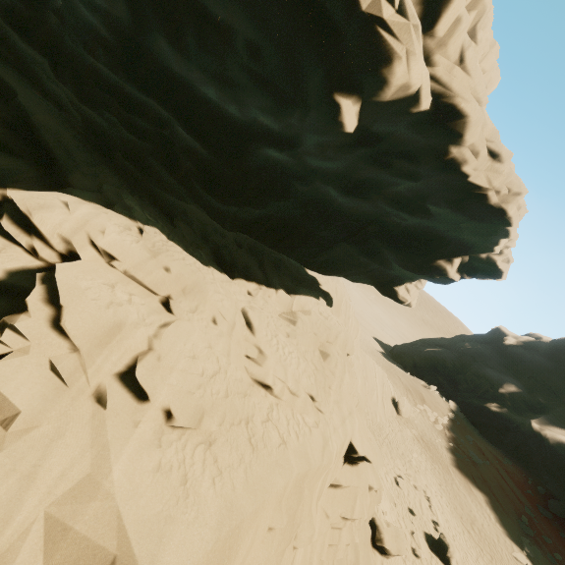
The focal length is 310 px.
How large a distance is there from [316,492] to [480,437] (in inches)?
1284

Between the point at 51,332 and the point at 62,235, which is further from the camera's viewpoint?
the point at 62,235

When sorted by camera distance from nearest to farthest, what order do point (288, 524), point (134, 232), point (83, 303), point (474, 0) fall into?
1. point (83, 303)
2. point (288, 524)
3. point (134, 232)
4. point (474, 0)

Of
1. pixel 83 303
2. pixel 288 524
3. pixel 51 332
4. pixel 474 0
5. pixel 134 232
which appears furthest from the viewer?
pixel 474 0

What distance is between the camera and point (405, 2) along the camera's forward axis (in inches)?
190

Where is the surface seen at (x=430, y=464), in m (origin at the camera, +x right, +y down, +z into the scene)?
(11.88, 14.54, 25.65)

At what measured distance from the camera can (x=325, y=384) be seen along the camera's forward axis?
11.0 metres

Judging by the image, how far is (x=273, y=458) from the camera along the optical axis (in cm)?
668

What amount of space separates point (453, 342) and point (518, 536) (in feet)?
112

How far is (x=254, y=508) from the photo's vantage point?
5337 mm

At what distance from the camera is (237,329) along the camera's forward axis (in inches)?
376

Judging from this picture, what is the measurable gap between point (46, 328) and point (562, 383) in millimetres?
50468

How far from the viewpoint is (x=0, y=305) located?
5.92 m

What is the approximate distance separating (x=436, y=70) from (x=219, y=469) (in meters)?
9.49

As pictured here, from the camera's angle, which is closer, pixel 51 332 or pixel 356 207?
pixel 51 332

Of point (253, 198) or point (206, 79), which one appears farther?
point (253, 198)

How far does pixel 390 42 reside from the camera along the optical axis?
16.8ft

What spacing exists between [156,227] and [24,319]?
5.09m

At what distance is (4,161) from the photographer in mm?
8430

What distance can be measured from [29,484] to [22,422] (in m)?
0.91

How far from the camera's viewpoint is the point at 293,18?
498cm

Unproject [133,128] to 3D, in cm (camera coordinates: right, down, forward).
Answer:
(-451, -466, 934)

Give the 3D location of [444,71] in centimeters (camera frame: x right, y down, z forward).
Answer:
(373, -487, 713)
